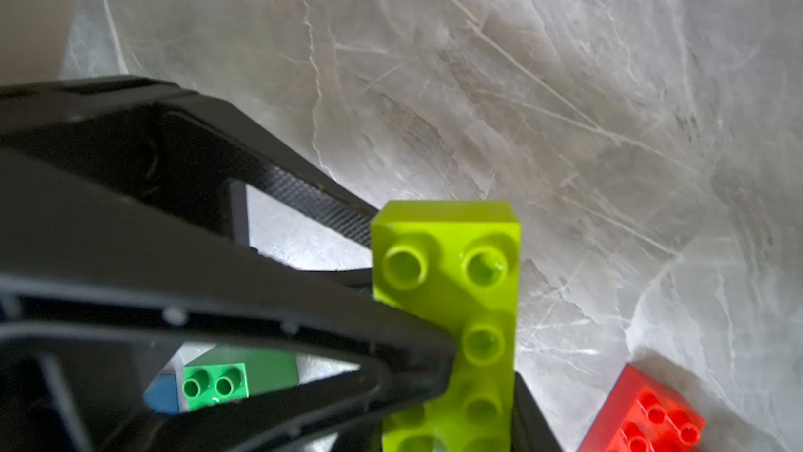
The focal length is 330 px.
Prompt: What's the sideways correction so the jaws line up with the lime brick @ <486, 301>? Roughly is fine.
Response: Right: 8 millimetres.

